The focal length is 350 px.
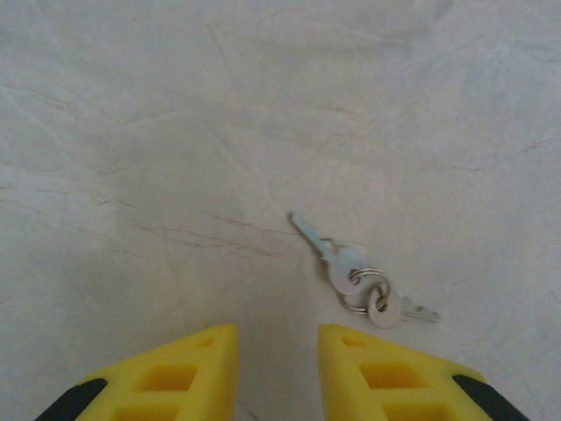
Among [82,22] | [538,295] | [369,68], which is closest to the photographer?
[82,22]

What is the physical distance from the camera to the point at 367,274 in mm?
104

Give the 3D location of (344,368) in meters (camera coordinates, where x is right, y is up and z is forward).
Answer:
(0.014, -0.031, 0.067)

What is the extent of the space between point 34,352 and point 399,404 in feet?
0.271

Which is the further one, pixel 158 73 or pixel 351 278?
pixel 351 278

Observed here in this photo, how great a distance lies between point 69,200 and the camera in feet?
0.260

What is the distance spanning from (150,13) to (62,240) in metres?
0.056

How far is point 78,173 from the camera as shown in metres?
0.079

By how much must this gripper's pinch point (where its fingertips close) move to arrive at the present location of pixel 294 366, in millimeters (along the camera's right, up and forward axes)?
(5, -11, 10)

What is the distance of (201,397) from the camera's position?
2.32 inches

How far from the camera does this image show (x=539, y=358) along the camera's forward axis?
0.133m

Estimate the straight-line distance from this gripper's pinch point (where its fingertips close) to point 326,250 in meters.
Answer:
0.028

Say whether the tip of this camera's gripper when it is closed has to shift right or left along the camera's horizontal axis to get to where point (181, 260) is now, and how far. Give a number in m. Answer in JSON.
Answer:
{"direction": "left", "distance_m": 0.025}

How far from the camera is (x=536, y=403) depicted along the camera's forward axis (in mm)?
136

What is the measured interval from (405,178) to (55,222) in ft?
0.309

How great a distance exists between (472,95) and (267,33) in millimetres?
67

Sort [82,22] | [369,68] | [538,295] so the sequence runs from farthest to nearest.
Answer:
[538,295], [369,68], [82,22]

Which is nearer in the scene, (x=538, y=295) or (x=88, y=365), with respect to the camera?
(x=88, y=365)

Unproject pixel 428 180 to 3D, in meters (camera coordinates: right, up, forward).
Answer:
(0.047, 0.010, 0.106)

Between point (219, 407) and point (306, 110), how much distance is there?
73 mm

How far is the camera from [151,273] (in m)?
0.087

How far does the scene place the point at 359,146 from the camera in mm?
98

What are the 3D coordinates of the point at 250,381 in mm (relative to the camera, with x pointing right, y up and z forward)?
(-7, -49, 99)

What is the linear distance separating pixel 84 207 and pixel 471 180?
0.113 m

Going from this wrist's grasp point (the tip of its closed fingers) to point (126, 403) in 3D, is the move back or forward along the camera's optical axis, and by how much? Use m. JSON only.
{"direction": "back", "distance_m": 0.034}

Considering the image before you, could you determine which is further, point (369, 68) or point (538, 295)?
point (538, 295)

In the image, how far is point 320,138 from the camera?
0.094 meters
